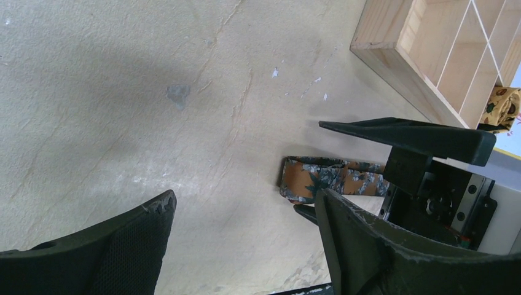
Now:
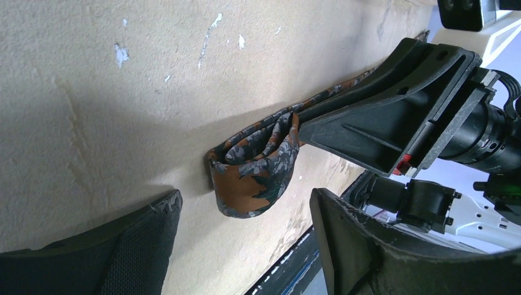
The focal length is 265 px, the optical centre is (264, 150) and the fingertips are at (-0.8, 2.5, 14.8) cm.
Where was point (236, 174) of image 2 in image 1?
[300, 168]
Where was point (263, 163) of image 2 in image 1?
[317, 168]
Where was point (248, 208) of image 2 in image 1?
[299, 193]
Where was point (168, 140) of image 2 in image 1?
[272, 125]
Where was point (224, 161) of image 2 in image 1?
[295, 159]
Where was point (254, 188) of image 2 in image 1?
[307, 181]
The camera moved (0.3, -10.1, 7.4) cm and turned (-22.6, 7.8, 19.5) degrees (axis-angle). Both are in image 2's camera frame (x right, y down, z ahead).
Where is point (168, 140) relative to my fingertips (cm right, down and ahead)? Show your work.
Same point in image 1: (272, 125)
Lens distortion: small
Corrected for the turn = (272, 125) rotated by (22.6, -7.8, -19.5) degrees = (205, 16)
Shift in y = 16 − 140 = -124 px
Pixels from centre = 16 − 150 = -134 px
Depth = (focal length × move down − pixels from centre × move ahead) ÷ shift = (265 × (-10.1) − (-134) × 7.4) ÷ (-124) = (-2676.5 − (-991.6)) ÷ (-124) = -1684.9 ÷ (-124) = 13.6 cm
Right of the camera = (x − centre x) × depth ÷ focal length = (168 − 264) × 13.6 ÷ 265 = -4.9 cm
Down from the camera = (y − centre y) × depth ÷ focal length = (140 − 150) × 13.6 ÷ 265 = -0.5 cm
Offset = (right, down, depth) − fingertips = (-4.9, -0.5, 13.6) − (-0.8, 2.5, 14.8) = (-4.1, -3.0, -1.2) cm
Between the fingers? no
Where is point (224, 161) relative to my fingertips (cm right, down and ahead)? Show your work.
Same point in image 1: (295, 159)
Lens distortion: small
Corrected for the turn = (295, 159) rotated by (22.6, -7.8, -19.5) degrees = (243, 47)
Shift in y = 47 − 161 = -114 px
Pixels from centre = 47 − 150 = -103 px
Depth = (focal length × move down − pixels from centre × move ahead) ÷ shift = (265 × (-10.1) − (-103) × 7.4) ÷ (-114) = (-2676.5 − (-762.2)) ÷ (-114) = -1914.3 ÷ (-114) = 16.8 cm
Right of the camera = (x − centre x) × depth ÷ focal length = (224 − 264) × 16.8 ÷ 265 = -2.5 cm
Down from the camera = (y − centre y) × depth ÷ focal length = (161 − 150) × 16.8 ÷ 265 = 0.7 cm
Offset = (right, down, depth) − fingertips = (-2.5, 0.7, 16.8) − (-0.8, 2.5, 14.8) = (-1.7, -1.8, 2.0) cm
Between the fingers? no
